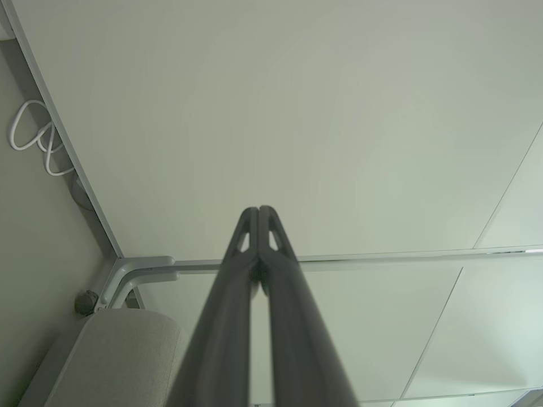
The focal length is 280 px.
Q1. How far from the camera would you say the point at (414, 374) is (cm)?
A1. 141.7 cm

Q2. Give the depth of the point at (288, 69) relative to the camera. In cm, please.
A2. 58.5 cm

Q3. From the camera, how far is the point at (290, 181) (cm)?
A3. 75.3 cm

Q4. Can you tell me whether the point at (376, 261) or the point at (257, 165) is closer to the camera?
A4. The point at (257, 165)

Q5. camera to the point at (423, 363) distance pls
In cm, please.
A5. 134.2 cm

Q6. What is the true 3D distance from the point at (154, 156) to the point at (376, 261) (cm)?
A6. 76.1 cm

